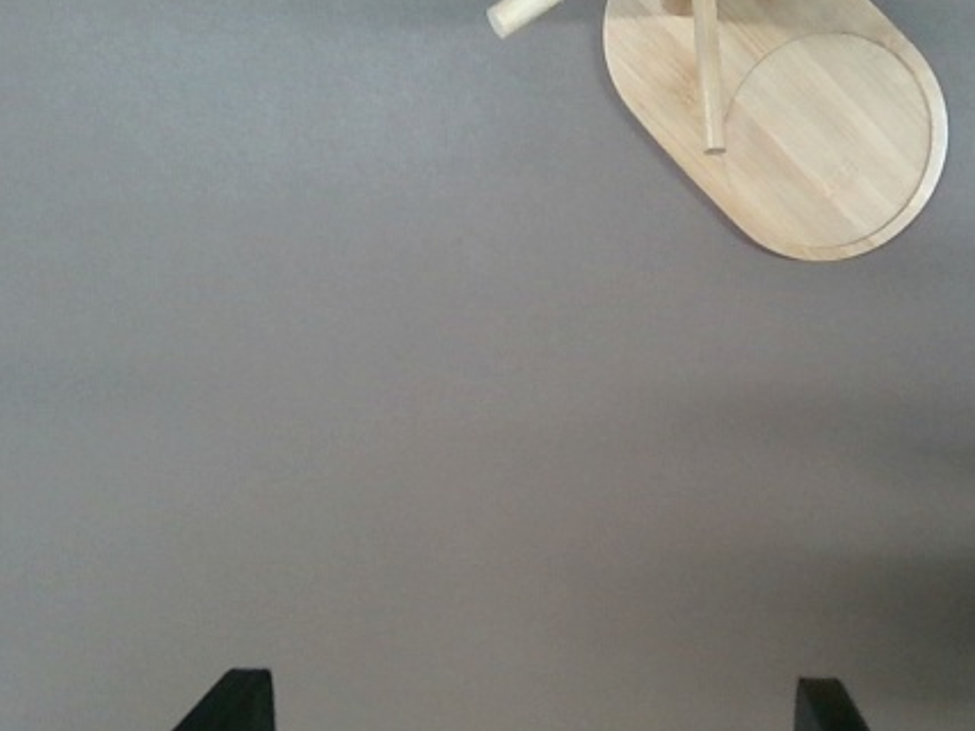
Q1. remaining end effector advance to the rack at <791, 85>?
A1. About 355 millimetres.

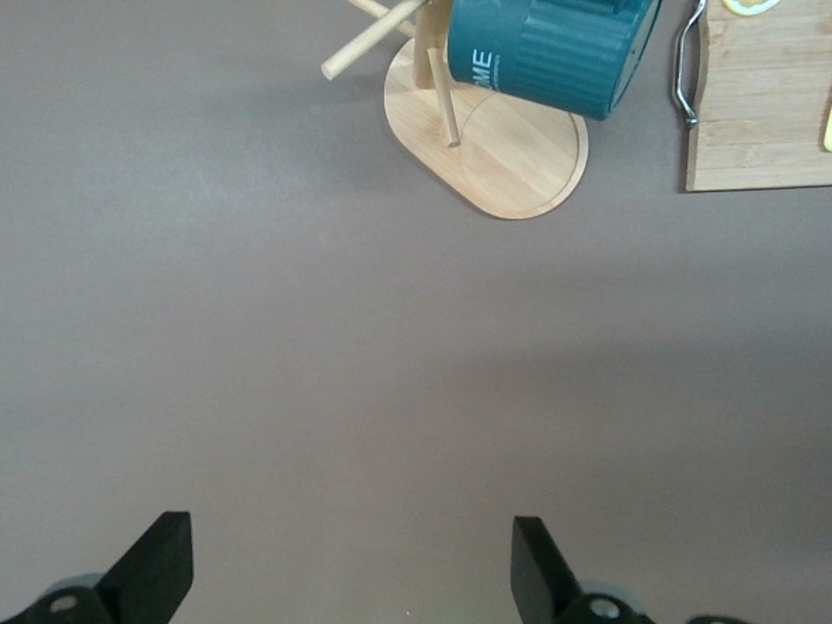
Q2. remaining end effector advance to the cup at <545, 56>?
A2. About 143 millimetres.

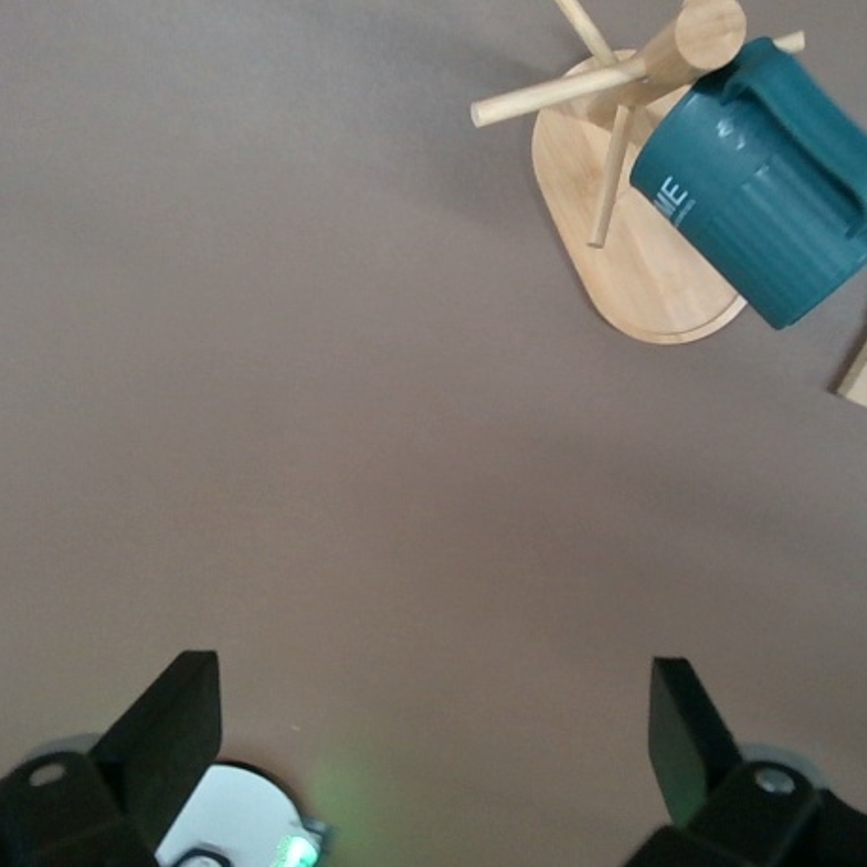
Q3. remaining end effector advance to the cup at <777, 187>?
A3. About 131 millimetres.

